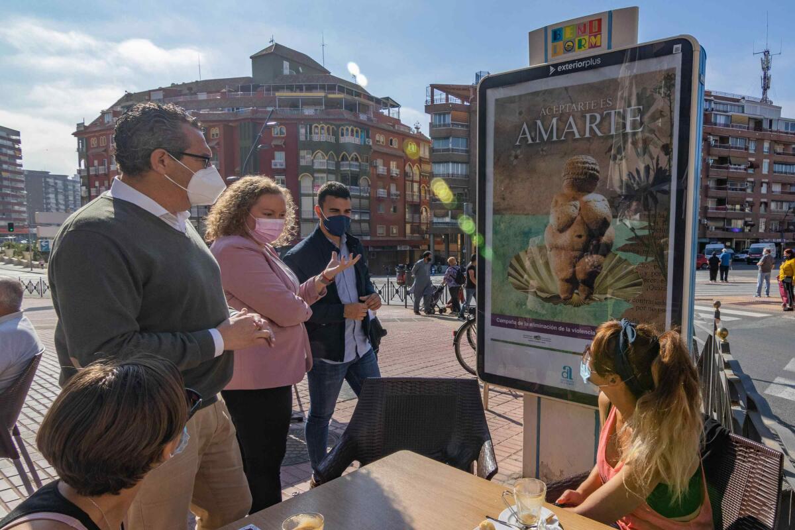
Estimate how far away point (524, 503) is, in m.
1.51
